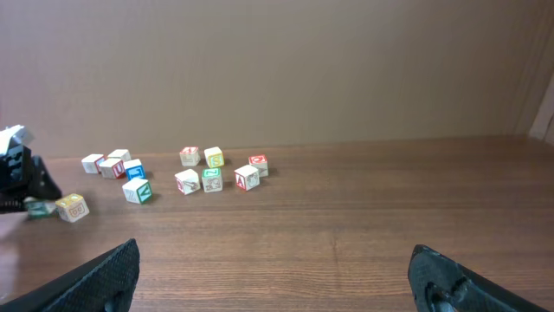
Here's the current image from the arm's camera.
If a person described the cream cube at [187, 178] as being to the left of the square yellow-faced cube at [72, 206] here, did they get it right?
No
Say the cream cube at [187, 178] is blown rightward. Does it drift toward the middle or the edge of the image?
The middle
